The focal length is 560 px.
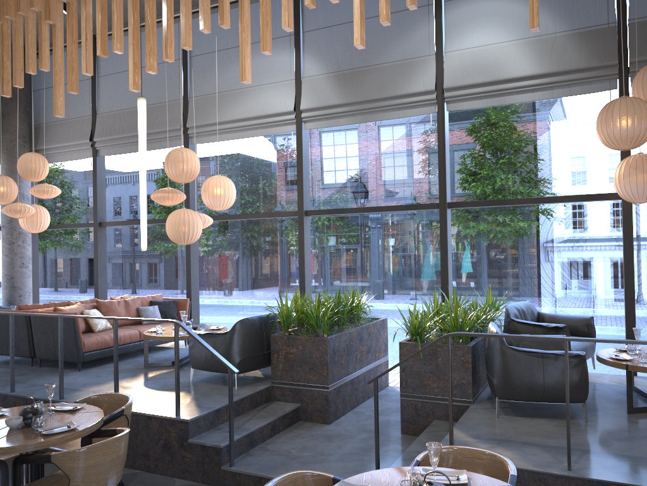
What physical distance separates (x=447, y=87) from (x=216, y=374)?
4.54 m

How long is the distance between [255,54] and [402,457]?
20.6ft

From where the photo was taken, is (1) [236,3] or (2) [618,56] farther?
(1) [236,3]

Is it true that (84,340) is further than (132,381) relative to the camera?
Yes

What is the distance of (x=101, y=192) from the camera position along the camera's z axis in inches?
393

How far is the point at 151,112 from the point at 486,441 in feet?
24.7

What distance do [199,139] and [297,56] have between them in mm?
2078

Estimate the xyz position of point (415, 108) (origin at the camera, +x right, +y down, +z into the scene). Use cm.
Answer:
(121, -176, 735)

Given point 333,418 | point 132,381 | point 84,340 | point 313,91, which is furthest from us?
point 313,91

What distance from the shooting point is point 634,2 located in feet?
20.4

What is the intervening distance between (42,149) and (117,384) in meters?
6.89

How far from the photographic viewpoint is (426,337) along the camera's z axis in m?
5.72

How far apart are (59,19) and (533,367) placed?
20.2ft

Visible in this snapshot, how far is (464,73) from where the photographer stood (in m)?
7.02

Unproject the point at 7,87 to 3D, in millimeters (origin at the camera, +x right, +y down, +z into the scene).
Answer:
(-3808, -1879, 6761)

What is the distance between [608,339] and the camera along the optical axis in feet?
11.5

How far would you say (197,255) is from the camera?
910 cm

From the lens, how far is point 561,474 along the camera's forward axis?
11.7 ft

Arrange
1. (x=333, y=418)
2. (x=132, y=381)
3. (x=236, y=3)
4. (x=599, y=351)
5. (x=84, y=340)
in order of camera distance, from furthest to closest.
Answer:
1. (x=236, y=3)
2. (x=84, y=340)
3. (x=132, y=381)
4. (x=333, y=418)
5. (x=599, y=351)

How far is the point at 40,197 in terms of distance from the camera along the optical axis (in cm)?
899

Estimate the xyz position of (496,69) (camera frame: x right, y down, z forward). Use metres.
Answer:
(2.11, -2.11, 6.84)

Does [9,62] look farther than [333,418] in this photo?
Yes

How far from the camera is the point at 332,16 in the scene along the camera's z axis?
7.88 meters
